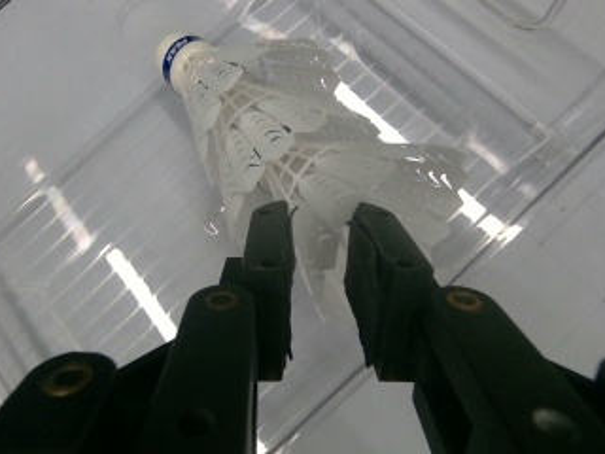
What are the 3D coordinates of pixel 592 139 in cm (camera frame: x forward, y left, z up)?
(17.3, -11.9, 3.6)

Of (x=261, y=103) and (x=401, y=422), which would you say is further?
(x=401, y=422)

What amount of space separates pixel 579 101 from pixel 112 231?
0.701 feet

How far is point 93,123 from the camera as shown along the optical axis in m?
0.204

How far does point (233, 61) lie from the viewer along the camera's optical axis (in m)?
0.143

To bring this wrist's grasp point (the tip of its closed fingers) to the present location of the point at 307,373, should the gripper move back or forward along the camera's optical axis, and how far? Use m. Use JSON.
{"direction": "forward", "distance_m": 0.054}

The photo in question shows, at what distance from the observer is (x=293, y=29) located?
0.659ft

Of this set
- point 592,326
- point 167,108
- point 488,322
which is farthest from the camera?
point 167,108

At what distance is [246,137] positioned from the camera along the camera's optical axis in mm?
122

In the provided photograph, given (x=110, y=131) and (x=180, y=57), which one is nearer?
(x=180, y=57)

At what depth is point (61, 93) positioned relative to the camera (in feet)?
0.693

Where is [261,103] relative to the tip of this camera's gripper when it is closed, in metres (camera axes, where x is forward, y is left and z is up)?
(0.015, 0.017, 0.045)

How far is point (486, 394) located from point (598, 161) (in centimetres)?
15.8

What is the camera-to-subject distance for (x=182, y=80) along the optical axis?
0.532 ft

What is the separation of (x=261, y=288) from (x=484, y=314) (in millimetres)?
39

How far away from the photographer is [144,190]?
0.192 m

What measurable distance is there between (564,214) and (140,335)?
184 millimetres

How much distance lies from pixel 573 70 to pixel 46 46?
26.3 cm

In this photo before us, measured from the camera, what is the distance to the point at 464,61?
187 millimetres

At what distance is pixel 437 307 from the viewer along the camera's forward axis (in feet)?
0.237

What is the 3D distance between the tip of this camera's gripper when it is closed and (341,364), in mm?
73

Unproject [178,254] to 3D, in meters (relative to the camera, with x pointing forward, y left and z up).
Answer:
(0.183, 0.056, -0.012)

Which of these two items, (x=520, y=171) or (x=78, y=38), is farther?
(x=78, y=38)

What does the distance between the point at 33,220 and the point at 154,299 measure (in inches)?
3.06

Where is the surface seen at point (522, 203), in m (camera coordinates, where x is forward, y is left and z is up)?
(0.171, -0.090, 0.010)

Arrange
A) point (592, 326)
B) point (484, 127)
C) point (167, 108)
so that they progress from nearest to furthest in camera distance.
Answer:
1. point (592, 326)
2. point (484, 127)
3. point (167, 108)

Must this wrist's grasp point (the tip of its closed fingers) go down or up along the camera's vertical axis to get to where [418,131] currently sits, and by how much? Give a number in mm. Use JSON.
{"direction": "up", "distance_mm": 48}
